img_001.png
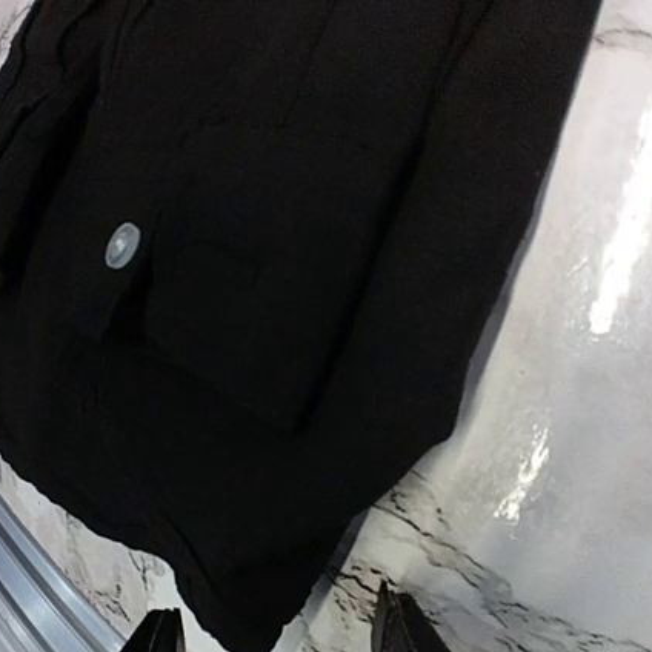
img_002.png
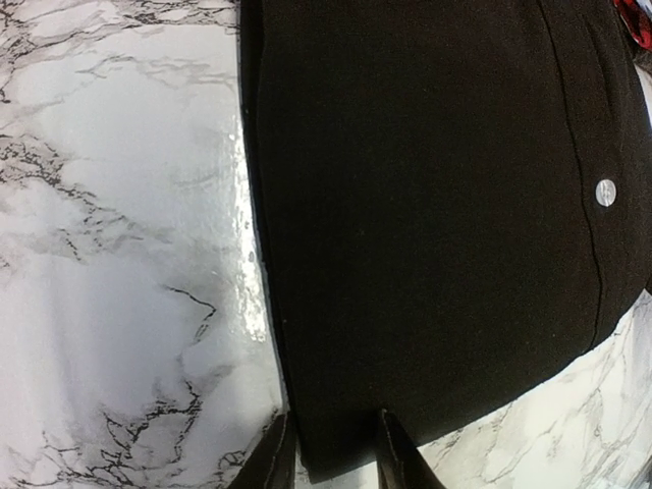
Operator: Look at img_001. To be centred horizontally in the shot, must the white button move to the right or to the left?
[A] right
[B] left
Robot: [A] right
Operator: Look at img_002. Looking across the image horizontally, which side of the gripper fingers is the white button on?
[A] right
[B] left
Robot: [A] right
